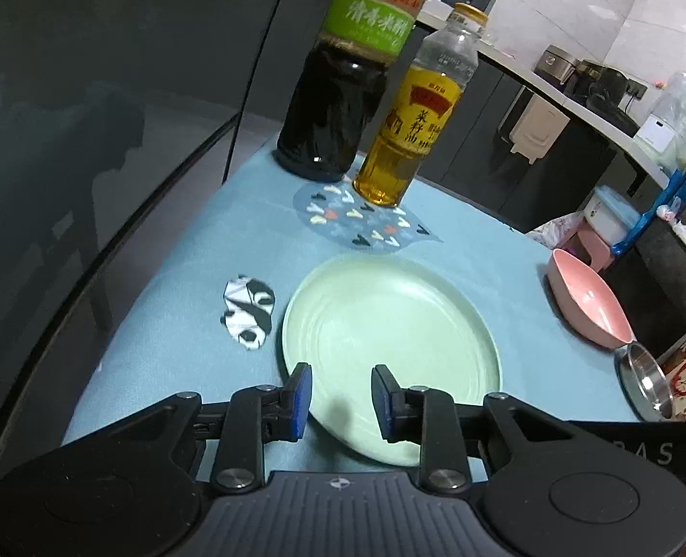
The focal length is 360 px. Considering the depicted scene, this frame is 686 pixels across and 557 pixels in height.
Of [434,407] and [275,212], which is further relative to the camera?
[275,212]

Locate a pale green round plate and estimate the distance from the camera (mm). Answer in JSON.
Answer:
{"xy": [391, 346], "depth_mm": 210}

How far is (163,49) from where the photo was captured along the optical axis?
0.253 metres

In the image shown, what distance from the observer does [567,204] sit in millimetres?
1486

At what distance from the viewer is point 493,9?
1.379m

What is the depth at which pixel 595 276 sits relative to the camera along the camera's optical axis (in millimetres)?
414

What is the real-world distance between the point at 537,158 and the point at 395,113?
1.401 metres

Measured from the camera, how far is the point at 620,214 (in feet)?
2.964

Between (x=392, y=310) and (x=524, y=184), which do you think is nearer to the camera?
(x=392, y=310)

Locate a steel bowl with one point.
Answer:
(645, 388)

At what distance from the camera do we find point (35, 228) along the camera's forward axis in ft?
0.592

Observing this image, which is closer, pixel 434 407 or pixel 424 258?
pixel 434 407

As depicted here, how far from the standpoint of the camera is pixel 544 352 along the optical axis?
0.956 feet

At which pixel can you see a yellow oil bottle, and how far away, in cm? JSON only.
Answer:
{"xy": [412, 119], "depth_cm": 29.0}

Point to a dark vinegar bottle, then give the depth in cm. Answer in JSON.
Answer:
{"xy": [340, 85], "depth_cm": 27.6}

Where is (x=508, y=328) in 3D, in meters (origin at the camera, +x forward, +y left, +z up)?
(0.294, -0.145, -0.043)

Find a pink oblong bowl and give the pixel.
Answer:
(587,305)

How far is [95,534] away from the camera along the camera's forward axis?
0.036 meters

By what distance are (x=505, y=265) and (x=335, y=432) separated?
29.5cm

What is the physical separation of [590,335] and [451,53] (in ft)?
1.038

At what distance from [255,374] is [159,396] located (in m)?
0.052

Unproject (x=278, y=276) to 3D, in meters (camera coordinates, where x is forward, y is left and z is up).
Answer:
(0.235, 0.042, 0.001)

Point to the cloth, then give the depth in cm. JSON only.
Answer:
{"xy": [364, 221], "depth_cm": 32.1}
